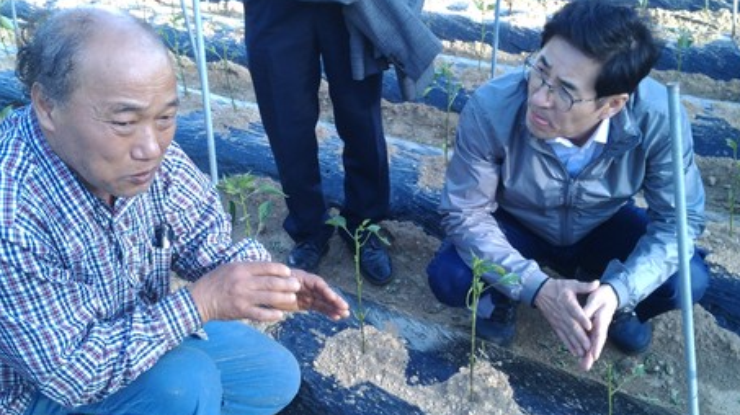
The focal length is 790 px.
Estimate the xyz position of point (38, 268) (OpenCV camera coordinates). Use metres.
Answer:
(-0.61, 0.11, 1.49)

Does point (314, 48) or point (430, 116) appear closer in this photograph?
point (314, 48)

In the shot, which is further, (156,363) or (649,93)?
(649,93)

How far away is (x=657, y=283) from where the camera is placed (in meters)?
2.16

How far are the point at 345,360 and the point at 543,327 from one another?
2.22ft

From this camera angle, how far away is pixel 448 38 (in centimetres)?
530

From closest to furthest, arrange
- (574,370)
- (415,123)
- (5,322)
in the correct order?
(5,322) → (574,370) → (415,123)

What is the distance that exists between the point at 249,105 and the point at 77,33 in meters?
2.63

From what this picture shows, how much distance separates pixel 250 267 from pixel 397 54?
1.10 metres

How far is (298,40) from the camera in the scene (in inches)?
99.9

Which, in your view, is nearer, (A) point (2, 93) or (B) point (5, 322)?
(B) point (5, 322)

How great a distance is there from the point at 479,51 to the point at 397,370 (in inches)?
129

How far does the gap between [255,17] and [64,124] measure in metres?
1.20

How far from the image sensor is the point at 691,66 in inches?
180

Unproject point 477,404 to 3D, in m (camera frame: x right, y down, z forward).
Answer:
(0.28, 0.52, 2.07)

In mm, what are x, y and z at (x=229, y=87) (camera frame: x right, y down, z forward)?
(-730, -626, 4196)

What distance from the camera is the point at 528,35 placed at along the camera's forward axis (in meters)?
5.07

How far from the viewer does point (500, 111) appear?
7.21ft

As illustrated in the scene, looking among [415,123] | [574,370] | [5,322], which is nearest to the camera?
[5,322]

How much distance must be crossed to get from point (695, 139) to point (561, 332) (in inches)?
82.2

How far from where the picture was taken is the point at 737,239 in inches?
110

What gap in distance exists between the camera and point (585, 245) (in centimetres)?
250

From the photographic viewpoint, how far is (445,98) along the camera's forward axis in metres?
4.27
